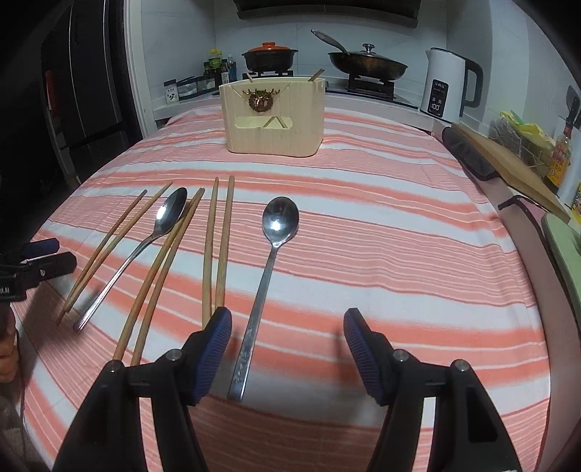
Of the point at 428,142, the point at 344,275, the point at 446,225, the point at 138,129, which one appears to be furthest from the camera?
the point at 138,129

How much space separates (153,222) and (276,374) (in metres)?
0.221

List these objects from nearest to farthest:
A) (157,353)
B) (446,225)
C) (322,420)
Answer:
(322,420) < (157,353) < (446,225)

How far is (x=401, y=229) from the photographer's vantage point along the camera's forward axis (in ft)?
0.697

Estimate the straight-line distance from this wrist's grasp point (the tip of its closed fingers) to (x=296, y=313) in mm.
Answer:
29

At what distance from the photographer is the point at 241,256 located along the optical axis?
19.5 centimetres

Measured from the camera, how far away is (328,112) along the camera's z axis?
528mm

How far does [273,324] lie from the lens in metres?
0.151

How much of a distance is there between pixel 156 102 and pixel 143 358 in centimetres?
98.5

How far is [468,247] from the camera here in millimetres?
190

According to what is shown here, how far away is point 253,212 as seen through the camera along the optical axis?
23.5 centimetres

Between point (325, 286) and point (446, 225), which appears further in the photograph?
point (446, 225)

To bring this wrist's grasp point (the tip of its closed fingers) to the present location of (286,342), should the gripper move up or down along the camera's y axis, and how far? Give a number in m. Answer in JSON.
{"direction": "down", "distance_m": 0.025}

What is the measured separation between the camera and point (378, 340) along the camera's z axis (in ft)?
0.281

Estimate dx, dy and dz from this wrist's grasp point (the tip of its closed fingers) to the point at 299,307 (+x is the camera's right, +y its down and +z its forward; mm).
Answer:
(8, 5, 31)

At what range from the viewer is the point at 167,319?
5.93 inches

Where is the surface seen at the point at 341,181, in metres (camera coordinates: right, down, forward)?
(0.072, -0.091, 0.277)

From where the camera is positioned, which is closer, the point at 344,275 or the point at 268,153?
the point at 344,275

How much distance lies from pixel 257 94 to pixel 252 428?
0.377 meters

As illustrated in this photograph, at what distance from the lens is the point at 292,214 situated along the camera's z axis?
0.204 metres

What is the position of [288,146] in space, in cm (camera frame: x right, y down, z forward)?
(0.3, -16.4, 32.5)

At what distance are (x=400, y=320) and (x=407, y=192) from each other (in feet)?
0.618

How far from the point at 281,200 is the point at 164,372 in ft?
0.577

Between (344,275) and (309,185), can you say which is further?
(309,185)

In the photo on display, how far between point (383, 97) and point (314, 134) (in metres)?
0.555

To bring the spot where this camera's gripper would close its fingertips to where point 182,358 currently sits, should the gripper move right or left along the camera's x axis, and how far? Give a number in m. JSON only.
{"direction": "left", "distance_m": 0.041}

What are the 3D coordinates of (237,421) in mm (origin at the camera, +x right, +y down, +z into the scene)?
(-30, 104, 104)
